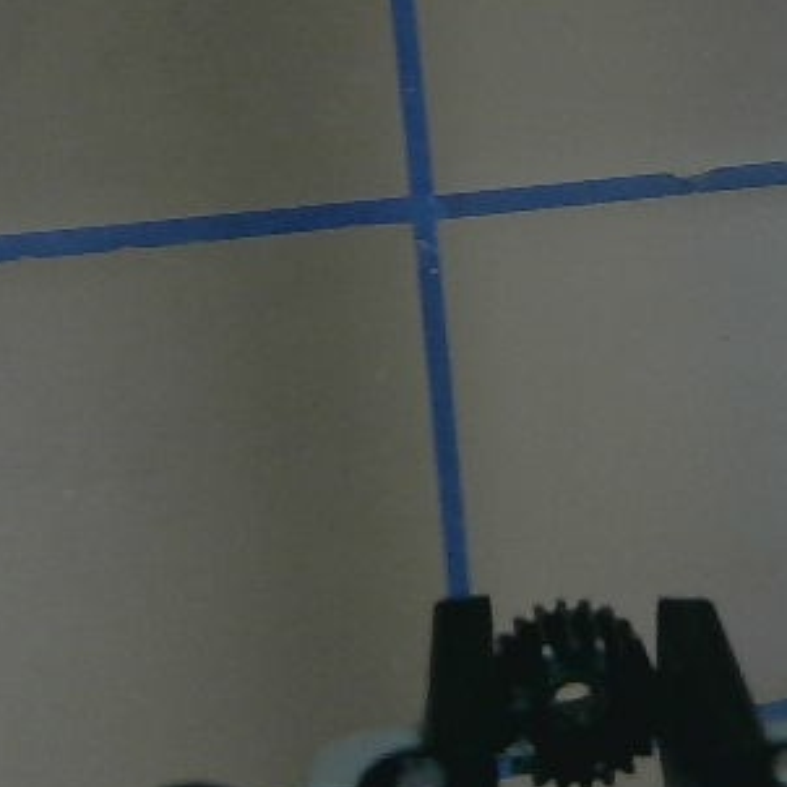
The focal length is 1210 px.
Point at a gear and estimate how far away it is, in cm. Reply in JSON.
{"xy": [574, 663], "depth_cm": 15.0}
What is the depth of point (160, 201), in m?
0.464
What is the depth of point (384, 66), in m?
0.477
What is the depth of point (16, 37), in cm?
44.7
